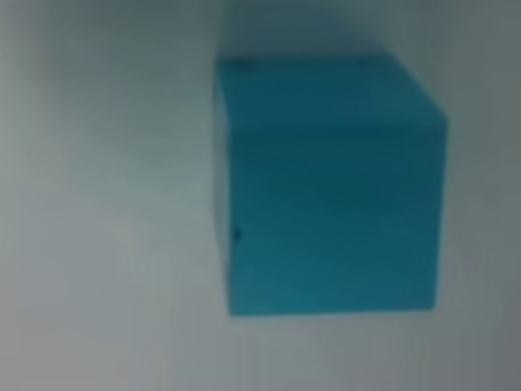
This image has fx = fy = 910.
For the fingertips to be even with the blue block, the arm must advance 3.7cm.
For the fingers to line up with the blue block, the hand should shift 1.6cm to the right.
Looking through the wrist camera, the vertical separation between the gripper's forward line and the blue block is 0.4cm up.
